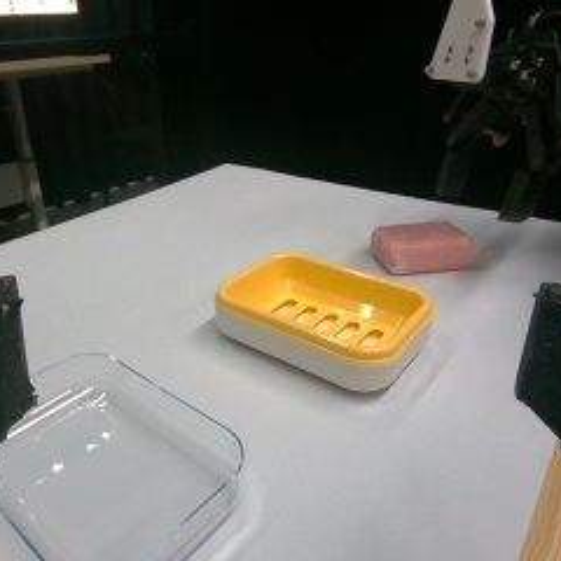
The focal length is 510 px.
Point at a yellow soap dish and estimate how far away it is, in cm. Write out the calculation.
Pixel: (326, 316)
Opposite edges: (230, 278), (415, 352)
Size in the image = sqrt((415 - 230)^2 + (352 - 278)^2) = 199 px
True size ≈ 13.3 cm
Depth = focal length * true size / size in the image = 510 * 13.3 / 199 = 34.1 cm
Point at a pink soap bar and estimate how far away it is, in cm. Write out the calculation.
Pixel: (426, 246)
Opposite edges: (372, 251), (472, 243)
Size in the image = sqrt((472 - 372)^2 + (251 - 243)^2) = 100 px
True size ≈ 8.3 cm
Depth = focal length * true size / size in the image = 510 * 8.3 / 100 = 42.3 cm
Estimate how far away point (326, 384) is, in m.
0.314
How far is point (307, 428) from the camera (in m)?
0.280
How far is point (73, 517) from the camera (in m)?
0.234
